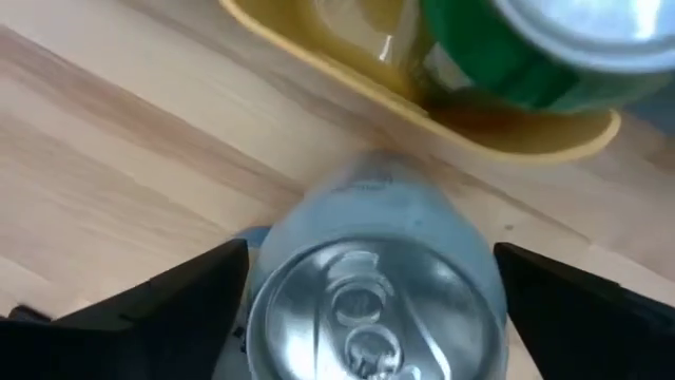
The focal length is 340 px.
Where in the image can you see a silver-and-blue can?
[375, 285]

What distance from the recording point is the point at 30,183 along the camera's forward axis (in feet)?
0.664

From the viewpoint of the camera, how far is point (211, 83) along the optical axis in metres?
0.179

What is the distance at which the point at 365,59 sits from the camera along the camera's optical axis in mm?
168

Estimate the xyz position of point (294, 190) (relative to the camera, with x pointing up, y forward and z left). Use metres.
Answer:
(0.001, 0.187, 0.023)

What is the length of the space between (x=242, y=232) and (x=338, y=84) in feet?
0.318

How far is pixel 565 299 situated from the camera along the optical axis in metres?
0.077

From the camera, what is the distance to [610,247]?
17.7 centimetres

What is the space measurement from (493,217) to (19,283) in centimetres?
29.3

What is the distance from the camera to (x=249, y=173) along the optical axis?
0.188 m

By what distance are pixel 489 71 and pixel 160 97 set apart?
0.173 m

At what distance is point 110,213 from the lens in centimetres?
20.1

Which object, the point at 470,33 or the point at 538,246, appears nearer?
the point at 470,33

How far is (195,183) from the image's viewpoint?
0.192 metres

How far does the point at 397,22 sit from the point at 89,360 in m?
0.168

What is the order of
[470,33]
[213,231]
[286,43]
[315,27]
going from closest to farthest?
1. [470,33]
2. [286,43]
3. [315,27]
4. [213,231]

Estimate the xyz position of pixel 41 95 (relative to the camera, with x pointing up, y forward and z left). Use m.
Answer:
(0.054, 0.190, 0.165)
